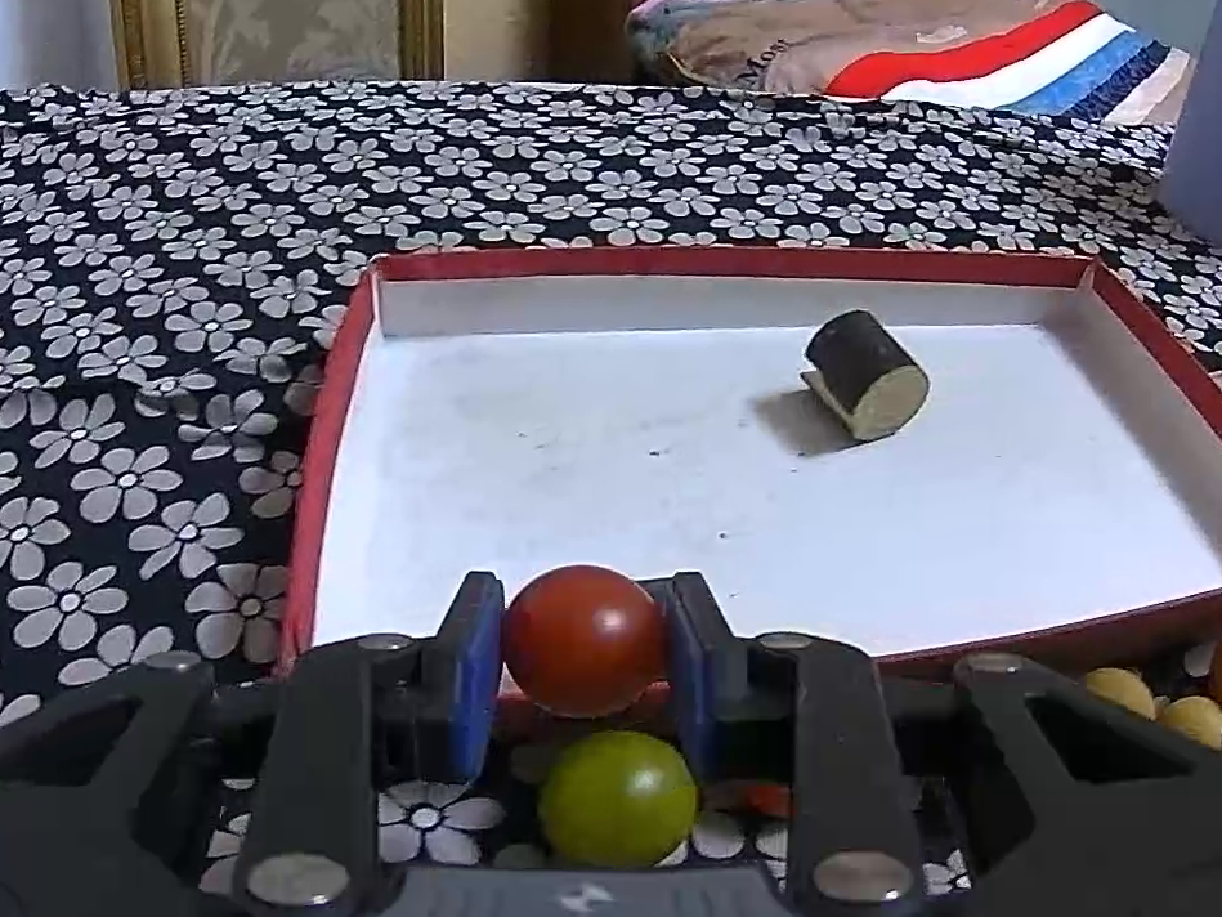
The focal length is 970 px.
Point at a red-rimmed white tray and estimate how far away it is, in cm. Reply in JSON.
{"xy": [1075, 499], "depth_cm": 31.0}
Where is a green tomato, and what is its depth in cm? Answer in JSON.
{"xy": [617, 795], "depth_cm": 19.0}
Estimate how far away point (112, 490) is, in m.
0.294
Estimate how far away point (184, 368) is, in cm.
35.8
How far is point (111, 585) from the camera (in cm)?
26.1
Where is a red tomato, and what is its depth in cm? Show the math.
Pixel: (581, 638)
Edges: (583, 566), (583, 716)
Span in pixels = 716 - 566 = 150 px
Physical span ~ 2.2 cm
Distance = focal length * physical span / span in pixels = 970 * 2.2 / 150 = 14.2 cm
